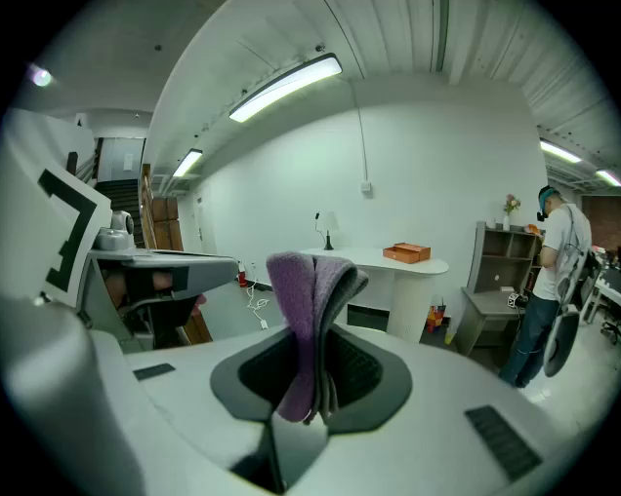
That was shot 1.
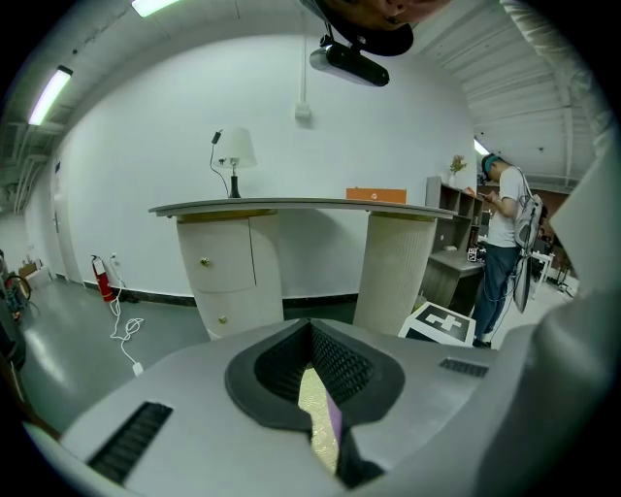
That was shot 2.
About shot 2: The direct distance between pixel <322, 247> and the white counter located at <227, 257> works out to 0.65 meters.
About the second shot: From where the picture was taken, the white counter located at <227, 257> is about 0.40 meters away.
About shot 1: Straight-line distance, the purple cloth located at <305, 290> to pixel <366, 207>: 1.37 meters.
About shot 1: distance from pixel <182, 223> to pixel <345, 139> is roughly 5.48 meters
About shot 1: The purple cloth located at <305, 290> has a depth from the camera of 0.10 meters.
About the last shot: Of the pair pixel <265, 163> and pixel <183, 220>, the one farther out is pixel <265, 163>.
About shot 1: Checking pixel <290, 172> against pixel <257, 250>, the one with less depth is pixel <290, 172>.
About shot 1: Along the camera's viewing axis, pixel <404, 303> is 0.83 meters out.
